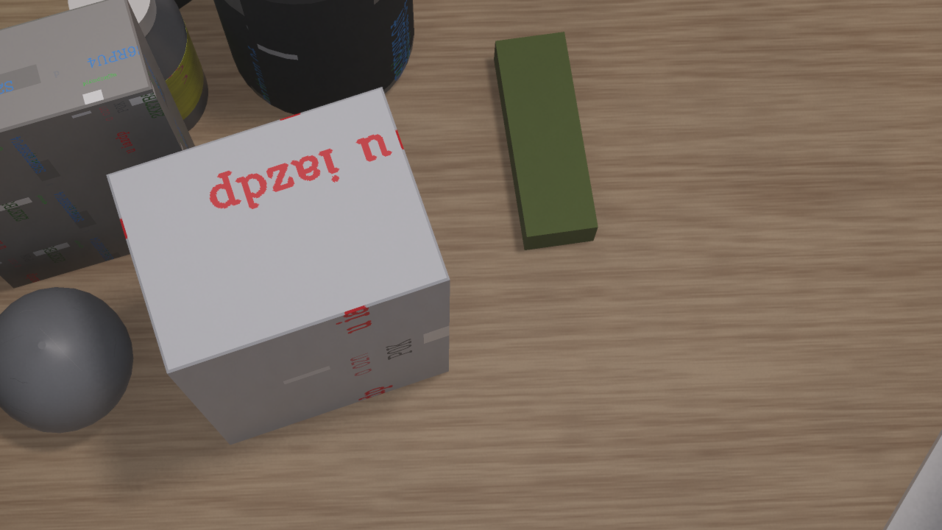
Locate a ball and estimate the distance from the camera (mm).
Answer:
[62,359], 622 mm

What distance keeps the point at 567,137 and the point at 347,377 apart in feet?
0.464

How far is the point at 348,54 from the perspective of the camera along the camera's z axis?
0.638 meters

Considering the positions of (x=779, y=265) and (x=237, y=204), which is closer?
(x=237, y=204)

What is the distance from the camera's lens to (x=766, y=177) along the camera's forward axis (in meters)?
0.702

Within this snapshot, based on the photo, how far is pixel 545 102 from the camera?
2.250ft

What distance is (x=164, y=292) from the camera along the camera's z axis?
0.523 metres

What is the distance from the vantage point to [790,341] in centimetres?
68.4

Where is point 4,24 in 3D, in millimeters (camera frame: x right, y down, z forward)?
(-200, -103, 713)

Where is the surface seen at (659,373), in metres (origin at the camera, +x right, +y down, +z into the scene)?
(0.077, 0.044, 0.680)

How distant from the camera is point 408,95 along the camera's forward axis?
27.88 inches

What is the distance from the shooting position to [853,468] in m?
0.672

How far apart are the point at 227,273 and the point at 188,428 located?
0.540 ft

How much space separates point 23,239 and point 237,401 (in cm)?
11.0

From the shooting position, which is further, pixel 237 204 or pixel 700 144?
pixel 700 144

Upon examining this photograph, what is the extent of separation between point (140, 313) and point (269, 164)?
0.174 metres

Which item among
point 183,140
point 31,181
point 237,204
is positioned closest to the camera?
point 237,204

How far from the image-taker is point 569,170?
2.227 feet
